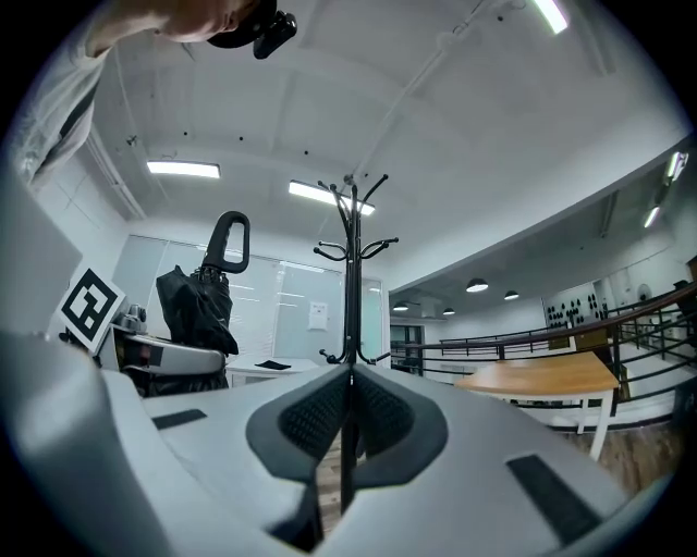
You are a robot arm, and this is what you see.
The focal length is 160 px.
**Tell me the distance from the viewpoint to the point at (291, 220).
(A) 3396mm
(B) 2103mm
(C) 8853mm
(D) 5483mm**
A

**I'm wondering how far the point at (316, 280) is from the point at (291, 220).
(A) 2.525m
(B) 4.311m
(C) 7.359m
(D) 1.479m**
D

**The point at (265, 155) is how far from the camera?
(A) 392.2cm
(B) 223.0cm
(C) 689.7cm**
B

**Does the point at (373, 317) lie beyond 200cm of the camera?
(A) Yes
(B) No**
A

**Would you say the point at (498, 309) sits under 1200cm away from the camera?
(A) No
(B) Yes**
B

